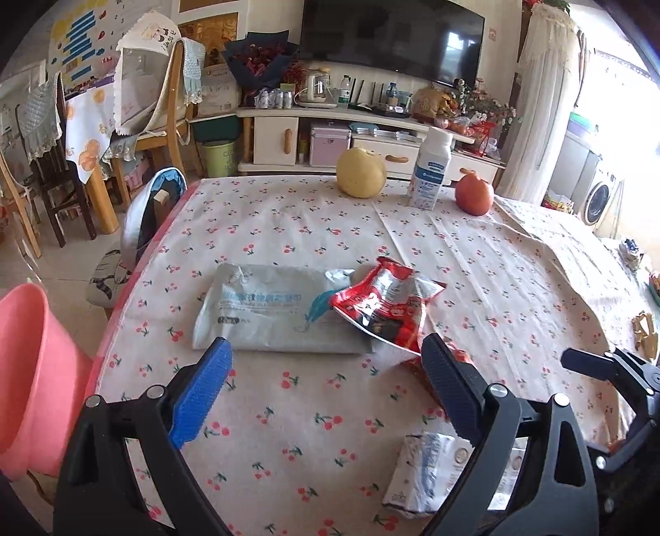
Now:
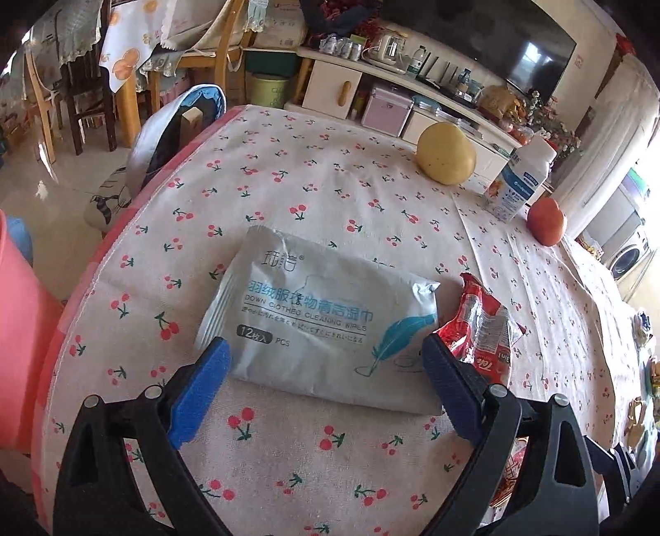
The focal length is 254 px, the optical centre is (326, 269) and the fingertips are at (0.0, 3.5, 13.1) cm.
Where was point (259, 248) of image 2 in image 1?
[225, 275]
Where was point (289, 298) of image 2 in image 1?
[247, 298]
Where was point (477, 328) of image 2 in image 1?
[386, 289]
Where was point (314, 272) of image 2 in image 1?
[260, 280]
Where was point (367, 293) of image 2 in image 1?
[296, 284]
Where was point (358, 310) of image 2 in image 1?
[291, 295]
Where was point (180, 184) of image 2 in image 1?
[166, 249]
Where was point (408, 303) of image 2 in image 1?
[324, 284]
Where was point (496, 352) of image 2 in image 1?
[406, 302]
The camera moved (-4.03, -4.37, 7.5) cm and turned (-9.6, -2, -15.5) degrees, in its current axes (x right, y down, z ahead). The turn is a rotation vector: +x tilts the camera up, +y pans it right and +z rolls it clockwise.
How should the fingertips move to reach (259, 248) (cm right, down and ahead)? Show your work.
Same point in image 1: (225, 275)
Lens distortion: small
Corrected for the turn = (225, 275) rotated by (9.6, 2, 15.5) degrees = (241, 207)
Shift in y = 207 - 248 = -41 px
Pixels from centre = 207 - 269 = -62 px
Depth = (focal length · move down - pixels from centre · move ahead) / shift = (254 · (-4.37) - (-62) · 7.5) / (-41) = (-1109.98 - (-465)) / (-41) = -644.98 / (-41) = 15.7 cm
Right of the camera = (x - centre x) · depth / focal length = (259 - 326) · 15.7 / 254 = -4.1 cm
Down from the camera = (y - centre y) · depth / focal length = (248 - 269) · 15.7 / 254 = -1.3 cm
From the fingertips = (right, down, depth) - fingertips = (-4.1, -1.3, 15.7) - (0.0, 3.5, 13.1) = (-4.1, -4.8, 2.6) cm
Is that point where the fingertips would close? no
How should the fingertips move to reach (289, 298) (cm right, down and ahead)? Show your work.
Same point in image 1: (247, 298)
Lens distortion: small
Corrected for the turn = (247, 298) rotated by (9.6, 2, 15.5) degrees = (257, 235)
Shift in y = 235 - 298 = -63 px
Pixels from centre = 235 - 269 = -34 px
Depth = (focal length · move down - pixels from centre · move ahead) / shift = (254 · (-4.37) - (-34) · 7.5) / (-63) = (-1109.98 - (-255)) / (-63) = -854.98 / (-63) = 13.6 cm
Right of the camera = (x - centre x) · depth / focal length = (289 - 326) · 13.6 / 254 = -2.0 cm
Down from the camera = (y - centre y) · depth / focal length = (298 - 269) · 13.6 / 254 = 1.6 cm
From the fingertips = (right, down, depth) - fingertips = (-2.0, 1.6, 13.6) - (0.0, 3.5, 13.1) = (-2.0, -1.9, 0.5) cm
Is that point where the fingertips would close? maybe
